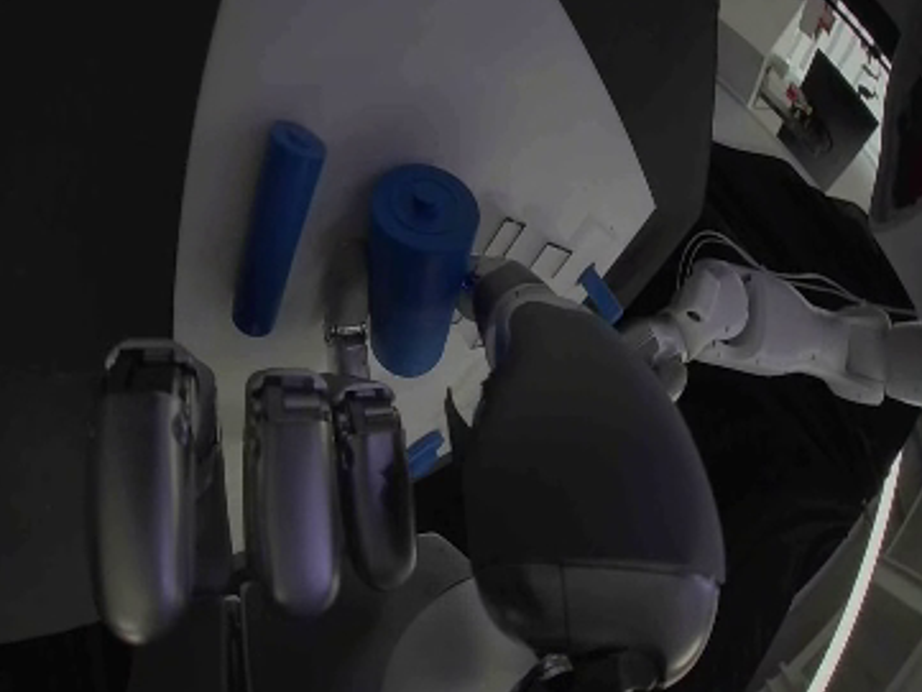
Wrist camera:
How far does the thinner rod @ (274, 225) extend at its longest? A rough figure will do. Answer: Tip to tip, the thinner rod @ (274, 225) measures about 2in.
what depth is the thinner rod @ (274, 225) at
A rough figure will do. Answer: From the lens, the thinner rod @ (274, 225) is about 3in away.
